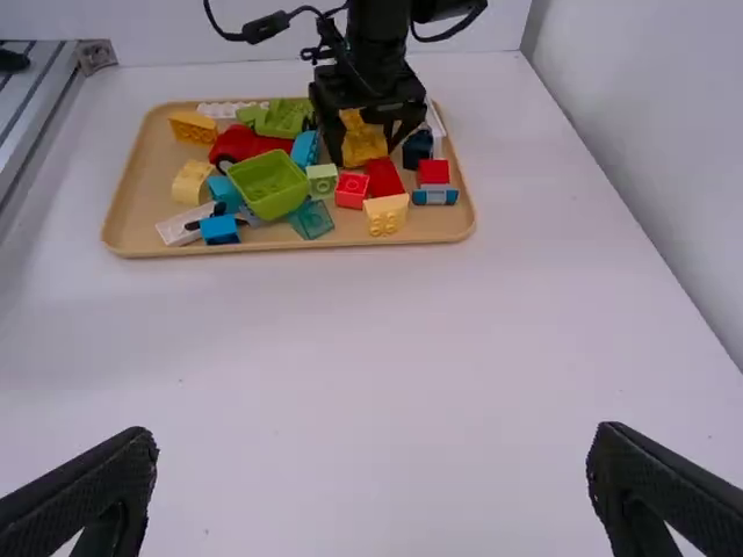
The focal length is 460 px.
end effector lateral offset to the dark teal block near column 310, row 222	66 mm to the left
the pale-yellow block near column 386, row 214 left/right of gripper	Right
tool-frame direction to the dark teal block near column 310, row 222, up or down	Down
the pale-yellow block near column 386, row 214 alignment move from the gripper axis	10 mm to the right, then 62 mm down
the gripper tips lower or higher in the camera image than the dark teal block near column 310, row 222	Lower
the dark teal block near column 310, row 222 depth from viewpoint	464 mm
